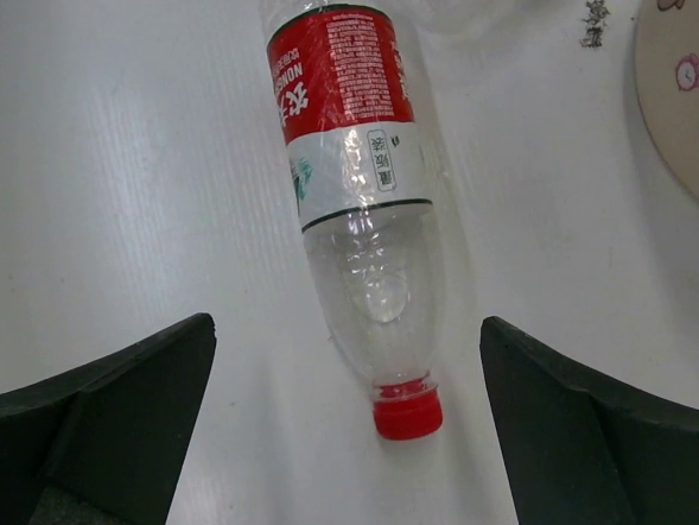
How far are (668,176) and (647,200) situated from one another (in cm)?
1.8

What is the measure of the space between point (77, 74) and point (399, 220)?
206mm

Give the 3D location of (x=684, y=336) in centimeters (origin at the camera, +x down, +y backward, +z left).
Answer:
(4.0, -24.5, -18.2)

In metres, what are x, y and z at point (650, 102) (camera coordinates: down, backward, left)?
(-0.083, -0.236, -0.157)

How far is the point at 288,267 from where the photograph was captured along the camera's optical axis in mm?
254

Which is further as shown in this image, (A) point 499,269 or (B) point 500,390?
(A) point 499,269

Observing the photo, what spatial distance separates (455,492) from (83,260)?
23.6 centimetres

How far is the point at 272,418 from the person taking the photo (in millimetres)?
248

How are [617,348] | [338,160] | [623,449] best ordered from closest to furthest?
[623,449]
[338,160]
[617,348]

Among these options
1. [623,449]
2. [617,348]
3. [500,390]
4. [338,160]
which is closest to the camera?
[623,449]

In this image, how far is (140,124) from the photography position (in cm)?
26.2

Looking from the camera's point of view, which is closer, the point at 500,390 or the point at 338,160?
the point at 500,390

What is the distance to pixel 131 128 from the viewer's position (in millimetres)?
262

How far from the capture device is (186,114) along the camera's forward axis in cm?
26.1

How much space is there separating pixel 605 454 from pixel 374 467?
0.637 feet

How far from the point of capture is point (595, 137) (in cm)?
25.4

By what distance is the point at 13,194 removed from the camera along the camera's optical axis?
26.1 centimetres

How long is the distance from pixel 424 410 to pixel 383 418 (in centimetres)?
1.9

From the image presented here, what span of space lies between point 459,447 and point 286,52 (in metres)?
0.213

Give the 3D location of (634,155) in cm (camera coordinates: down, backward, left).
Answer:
(-6.0, -25.3, -15.8)

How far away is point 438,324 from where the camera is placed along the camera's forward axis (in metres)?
0.250

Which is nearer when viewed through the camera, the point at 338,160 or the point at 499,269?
the point at 338,160

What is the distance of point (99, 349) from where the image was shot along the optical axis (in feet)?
0.832
